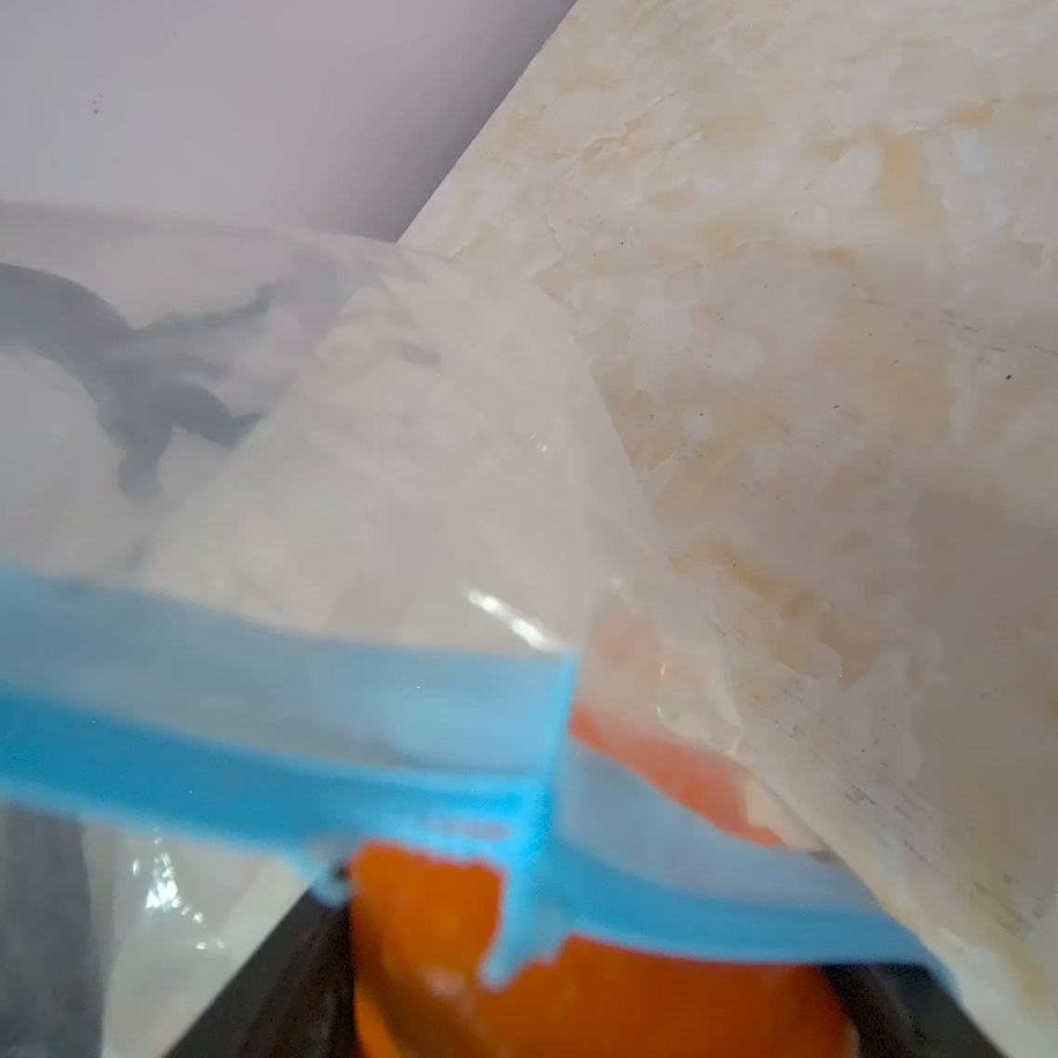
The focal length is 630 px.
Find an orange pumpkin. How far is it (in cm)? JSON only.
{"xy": [583, 1010], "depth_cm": 6.8}
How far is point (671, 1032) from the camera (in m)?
0.068
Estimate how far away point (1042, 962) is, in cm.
15.1
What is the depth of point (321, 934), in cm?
7.8
